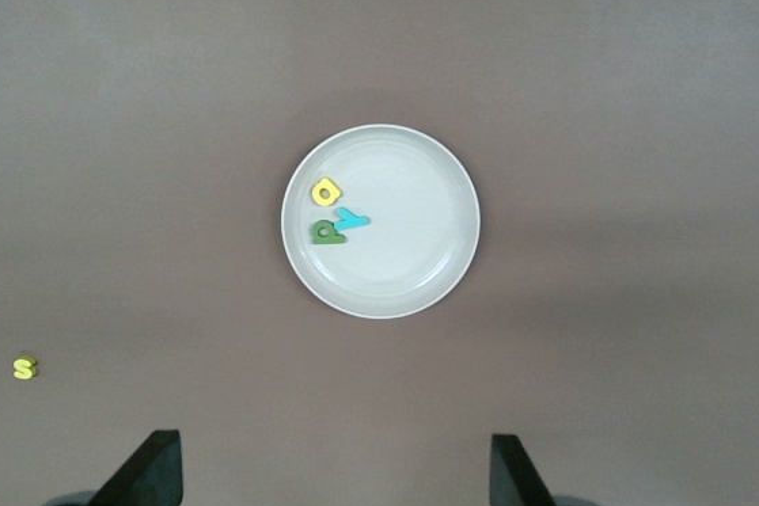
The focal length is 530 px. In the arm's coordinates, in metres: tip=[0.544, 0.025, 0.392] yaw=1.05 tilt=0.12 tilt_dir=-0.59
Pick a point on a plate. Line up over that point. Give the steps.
Plate: at (413, 280)
Going straight down, the gripper lands at: (363, 225)
Error right in the picture ≈ 0.052 m
Error up in the picture ≈ -0.060 m
Picture right, in the arm's axes = (cos(yaw), sin(yaw)) = (cos(1.05), sin(1.05)) = (0.498, 0.867)
Picture up, in the arm's axes = (-sin(yaw), cos(yaw)) = (-0.867, 0.498)
Move = error right × picture right + error up × picture up = 0.052 × (0.498, 0.867) + (-0.060) × (-0.867, 0.498) = (0.078, 0.015) m
Goal = tip + move = (0.544, 0.025) + (0.078, 0.015) = (0.622, 0.040) m
Length of the move = √(0.078² + 0.015²) = 0.079 m
Lined up before the move (within 0.02 m)? 0.079 ≥ 0.02, so no
